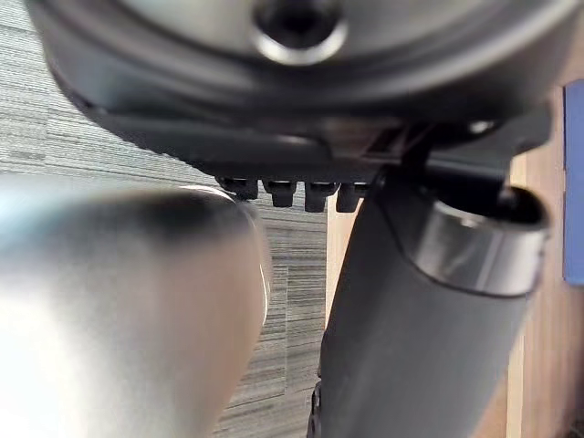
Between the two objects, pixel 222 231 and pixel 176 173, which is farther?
pixel 176 173

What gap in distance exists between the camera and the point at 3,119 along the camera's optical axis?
1.510 ft

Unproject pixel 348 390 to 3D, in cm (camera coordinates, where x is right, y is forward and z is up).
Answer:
(1.0, 6.3, -3.6)

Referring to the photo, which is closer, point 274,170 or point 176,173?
point 274,170

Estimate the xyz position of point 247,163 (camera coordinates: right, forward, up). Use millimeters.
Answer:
(-12, 60, 15)

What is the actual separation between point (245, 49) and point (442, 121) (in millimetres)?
32

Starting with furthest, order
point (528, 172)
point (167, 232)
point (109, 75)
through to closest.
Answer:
point (528, 172), point (167, 232), point (109, 75)

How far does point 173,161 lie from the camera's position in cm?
58.9

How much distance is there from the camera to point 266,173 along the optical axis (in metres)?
0.071

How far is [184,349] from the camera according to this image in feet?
0.212

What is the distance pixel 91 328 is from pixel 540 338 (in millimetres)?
492

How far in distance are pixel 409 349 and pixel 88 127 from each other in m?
0.676

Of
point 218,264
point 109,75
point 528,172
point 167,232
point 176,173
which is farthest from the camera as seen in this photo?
point 176,173

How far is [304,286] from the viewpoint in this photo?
73.3cm

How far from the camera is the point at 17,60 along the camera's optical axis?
46.8cm

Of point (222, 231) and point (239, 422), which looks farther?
point (239, 422)

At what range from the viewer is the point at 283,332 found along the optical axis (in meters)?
0.703

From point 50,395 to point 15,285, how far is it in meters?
0.019

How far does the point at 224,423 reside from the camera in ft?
2.071

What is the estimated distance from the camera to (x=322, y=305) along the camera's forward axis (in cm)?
75.9

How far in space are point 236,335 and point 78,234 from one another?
0.058 m

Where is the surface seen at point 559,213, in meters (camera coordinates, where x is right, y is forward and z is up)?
(0.375, 0.396, 0.029)

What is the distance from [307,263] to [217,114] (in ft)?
2.299
